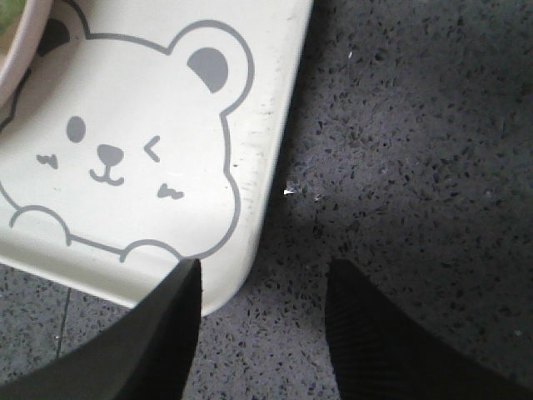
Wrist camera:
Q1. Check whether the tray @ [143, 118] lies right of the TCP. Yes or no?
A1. no

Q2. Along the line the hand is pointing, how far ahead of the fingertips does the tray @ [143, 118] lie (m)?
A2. approx. 0.063 meters

